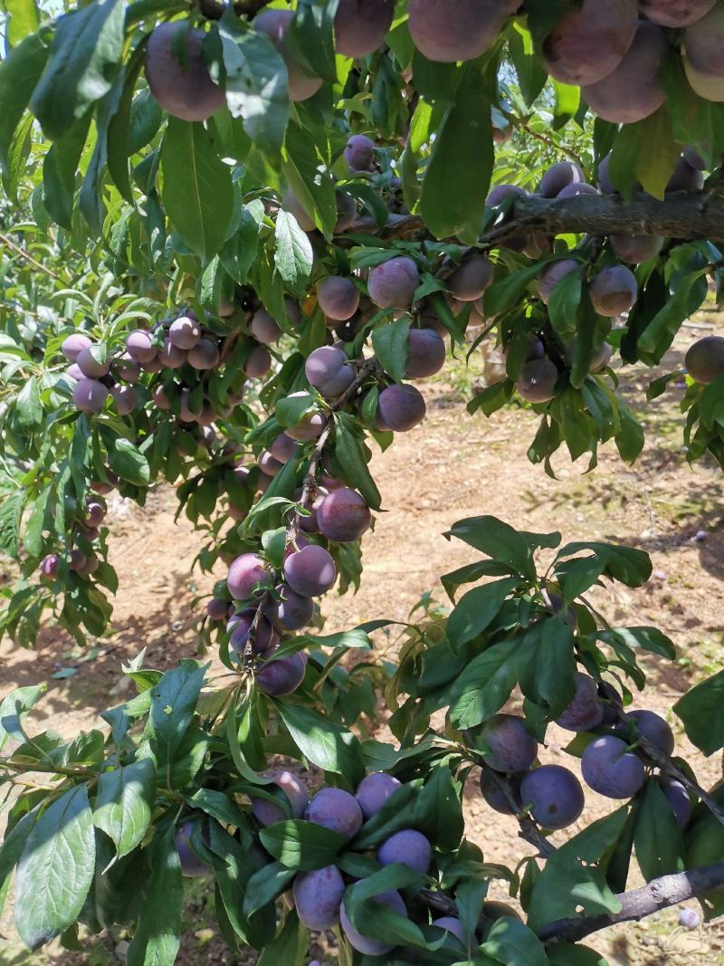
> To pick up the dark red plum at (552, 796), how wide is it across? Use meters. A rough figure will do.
Approximately 0.04 m.
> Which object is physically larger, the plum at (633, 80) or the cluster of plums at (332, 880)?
Larger one: the cluster of plums.
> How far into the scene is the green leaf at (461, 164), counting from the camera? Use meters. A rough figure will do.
Roughly 0.50 m from the viewpoint.
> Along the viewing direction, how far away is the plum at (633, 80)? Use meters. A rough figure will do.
It's 0.45 m away.
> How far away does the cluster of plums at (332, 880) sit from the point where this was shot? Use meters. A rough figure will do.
It's 0.58 m away.
